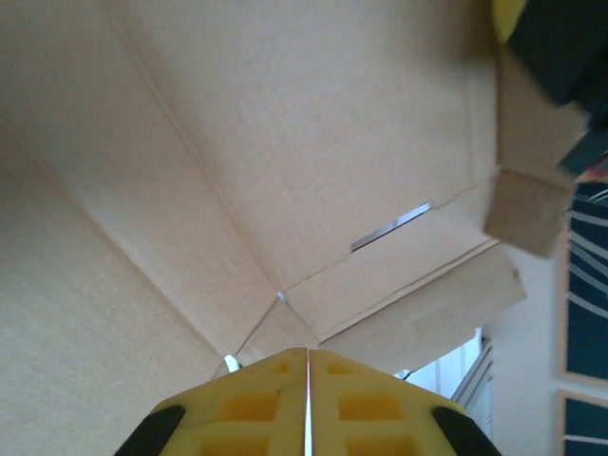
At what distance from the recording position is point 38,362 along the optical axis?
0.437 ft

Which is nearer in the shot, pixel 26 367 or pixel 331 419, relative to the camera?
pixel 331 419

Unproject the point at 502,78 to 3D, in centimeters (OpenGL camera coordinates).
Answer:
(11.4, 8.6, -21.2)

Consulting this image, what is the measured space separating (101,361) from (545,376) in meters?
0.706

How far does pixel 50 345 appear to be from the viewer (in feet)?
0.444

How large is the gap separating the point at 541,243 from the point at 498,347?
0.494 meters

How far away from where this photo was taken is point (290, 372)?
0.078 m

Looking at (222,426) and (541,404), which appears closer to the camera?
(222,426)

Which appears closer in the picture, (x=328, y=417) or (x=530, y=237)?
(x=328, y=417)

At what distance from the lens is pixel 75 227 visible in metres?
0.138

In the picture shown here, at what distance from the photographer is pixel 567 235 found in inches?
22.43

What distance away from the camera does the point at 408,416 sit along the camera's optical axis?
0.062m

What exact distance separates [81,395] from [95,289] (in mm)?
42

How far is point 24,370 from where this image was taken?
0.429 ft

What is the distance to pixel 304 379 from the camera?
7.4 centimetres

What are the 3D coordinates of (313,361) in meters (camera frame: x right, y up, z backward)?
(0.002, -0.029, -0.082)

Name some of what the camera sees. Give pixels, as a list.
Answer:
- paper box [285, 142]
